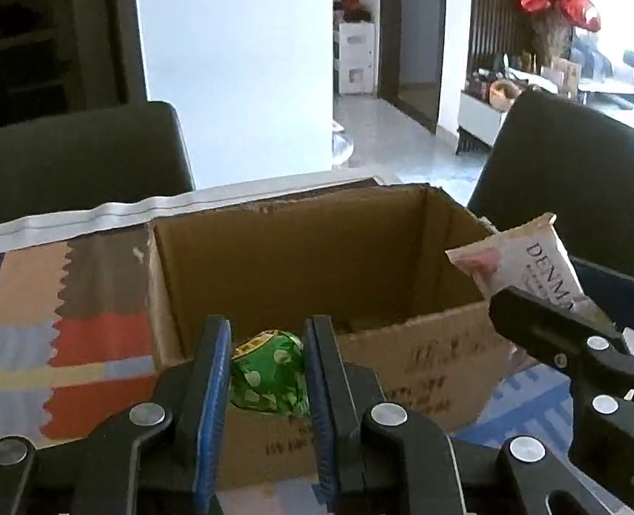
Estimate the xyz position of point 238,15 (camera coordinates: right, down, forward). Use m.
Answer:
(-0.220, -0.713, 1.200)

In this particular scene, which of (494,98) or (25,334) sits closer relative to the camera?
(25,334)

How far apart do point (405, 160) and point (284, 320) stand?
2.31 m

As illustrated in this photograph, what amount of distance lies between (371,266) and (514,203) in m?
0.54

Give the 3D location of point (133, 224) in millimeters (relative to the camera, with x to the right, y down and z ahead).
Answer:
(-254, -43, 595)

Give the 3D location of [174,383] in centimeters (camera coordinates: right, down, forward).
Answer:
(-3.0, 2.7, 9.1)

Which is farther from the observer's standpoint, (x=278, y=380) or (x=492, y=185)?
(x=492, y=185)

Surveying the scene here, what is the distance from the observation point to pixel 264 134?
145.0 centimetres

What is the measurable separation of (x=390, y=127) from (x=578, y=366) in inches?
119.91

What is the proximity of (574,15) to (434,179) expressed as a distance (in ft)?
4.18

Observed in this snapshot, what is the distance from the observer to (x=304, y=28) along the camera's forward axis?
128.6cm

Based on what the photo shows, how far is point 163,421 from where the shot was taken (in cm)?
7.5

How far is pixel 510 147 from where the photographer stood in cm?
80.7

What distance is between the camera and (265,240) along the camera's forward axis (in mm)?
352

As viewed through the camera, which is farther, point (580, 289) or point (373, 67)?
point (373, 67)

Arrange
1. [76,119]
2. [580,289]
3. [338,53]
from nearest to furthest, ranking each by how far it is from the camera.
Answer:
[580,289] → [76,119] → [338,53]

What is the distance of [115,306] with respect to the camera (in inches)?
18.02

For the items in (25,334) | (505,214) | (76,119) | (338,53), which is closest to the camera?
(25,334)

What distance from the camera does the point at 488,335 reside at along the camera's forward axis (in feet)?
0.88

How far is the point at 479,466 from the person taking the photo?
0.07m

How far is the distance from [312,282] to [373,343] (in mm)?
159

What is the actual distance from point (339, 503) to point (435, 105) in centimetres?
312.0

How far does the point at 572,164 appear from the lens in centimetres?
70.8
